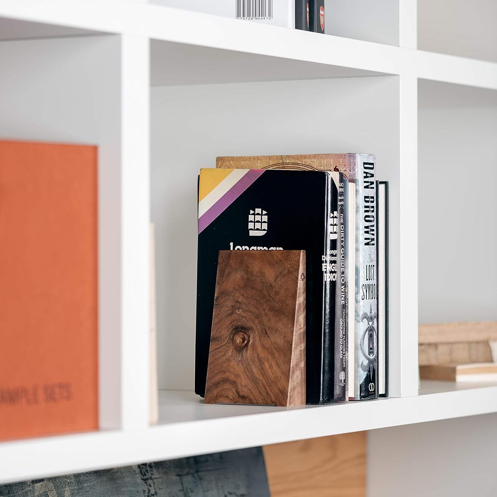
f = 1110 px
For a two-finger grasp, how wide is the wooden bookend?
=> 8.9 centimeters
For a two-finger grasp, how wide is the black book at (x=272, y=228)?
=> 14.1 centimeters
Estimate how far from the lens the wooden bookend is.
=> 106.4 centimeters
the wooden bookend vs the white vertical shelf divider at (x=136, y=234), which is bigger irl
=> the white vertical shelf divider
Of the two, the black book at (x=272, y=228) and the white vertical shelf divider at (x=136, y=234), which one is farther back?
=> the black book
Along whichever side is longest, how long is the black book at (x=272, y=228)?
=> 23.7 centimeters
